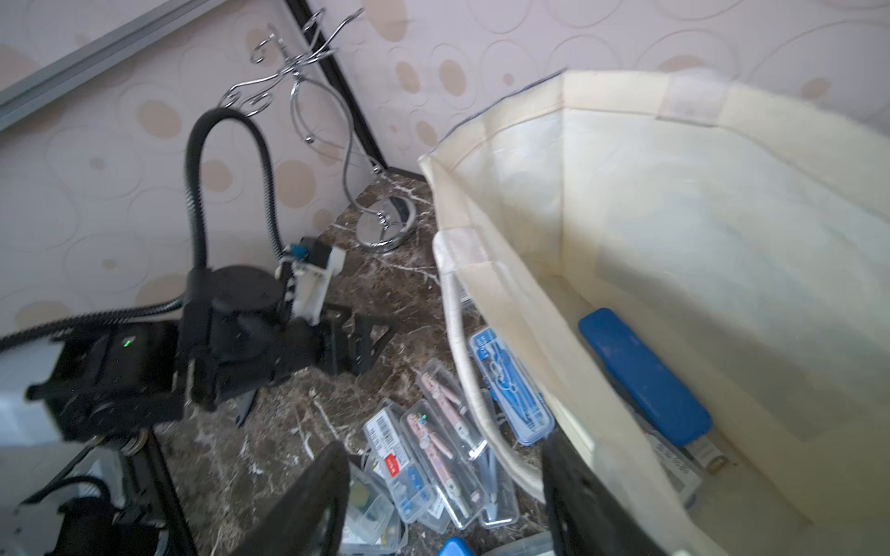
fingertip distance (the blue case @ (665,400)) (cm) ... 34
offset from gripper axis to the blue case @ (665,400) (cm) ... 24 to the right / 17 down
